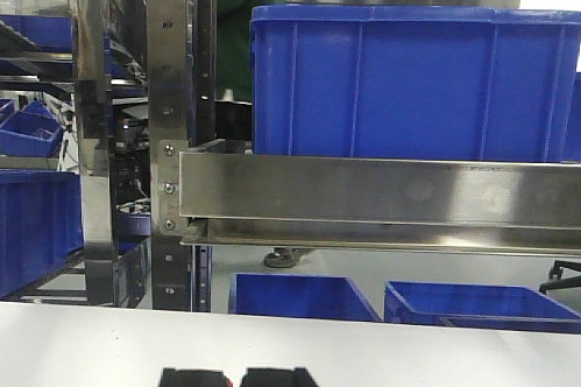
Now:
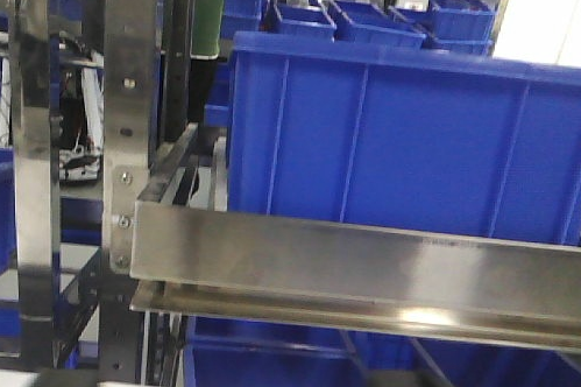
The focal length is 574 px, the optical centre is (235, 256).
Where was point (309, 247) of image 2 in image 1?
[326, 180]
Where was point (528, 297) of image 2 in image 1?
[521, 212]
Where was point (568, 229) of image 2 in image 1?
[548, 151]
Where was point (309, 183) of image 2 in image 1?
[322, 127]
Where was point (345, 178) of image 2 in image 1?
[352, 120]
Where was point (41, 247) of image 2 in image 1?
[102, 213]
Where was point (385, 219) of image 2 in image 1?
[390, 153]
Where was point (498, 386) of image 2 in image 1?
hidden
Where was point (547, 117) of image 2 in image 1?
[518, 54]
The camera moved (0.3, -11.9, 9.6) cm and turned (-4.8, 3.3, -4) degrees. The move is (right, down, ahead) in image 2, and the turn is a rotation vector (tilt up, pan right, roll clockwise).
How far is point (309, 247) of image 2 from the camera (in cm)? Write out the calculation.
In image 1: (326, 180)
Lens distortion: small
Without the rotation = (326, 180) rotated by (4.8, -3.3, 4) degrees = (300, 137)
Shift in y = 137 - 247 = -110 px
Pixels from centre = 137 - 256 = -119 px
Depth = (focal length × move down - pixels from centre × move ahead) / shift = (574 × (-11.9) - (-119) × 9.6) / (-110) = (-6830.6 - (-1142.4)) / (-110) = -5688.2 / (-110) = 51.7 cm
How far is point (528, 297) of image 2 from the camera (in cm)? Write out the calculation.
In image 1: (521, 212)
Lens distortion: small
Without the rotation = (521, 212) rotated by (4.8, -3.3, 4) degrees = (487, 184)
Shift in y = 184 - 297 = -113 px
Pixels from centre = 184 - 256 = -72 px
Depth = (focal length × move down - pixels from centre × move ahead) / shift = (574 × (-11.9) - (-72) × 9.6) / (-113) = (-6830.6 - (-691.2)) / (-113) = -6139.4 / (-113) = 54.3 cm
